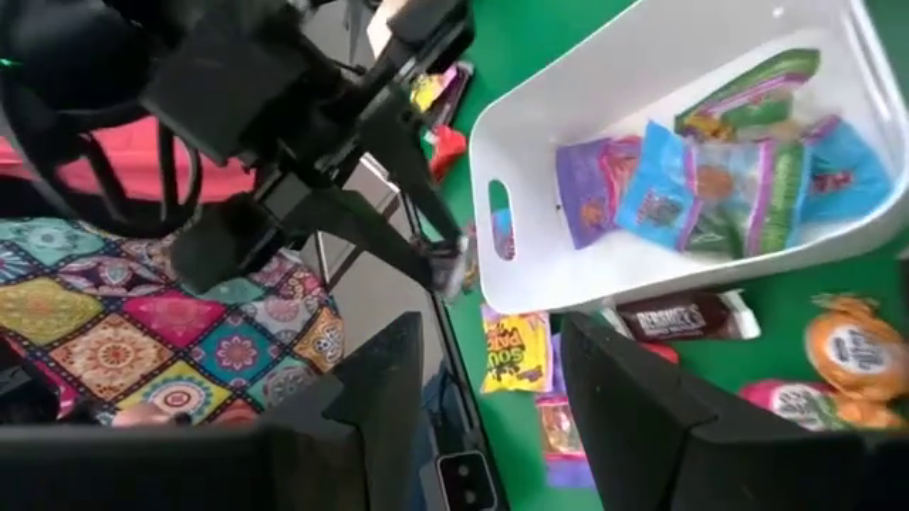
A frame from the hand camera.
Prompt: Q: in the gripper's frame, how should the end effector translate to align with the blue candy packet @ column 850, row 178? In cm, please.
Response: Right 16.2 cm, up 1.8 cm.

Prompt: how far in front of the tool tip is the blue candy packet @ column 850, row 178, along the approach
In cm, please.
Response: 10.0 cm.

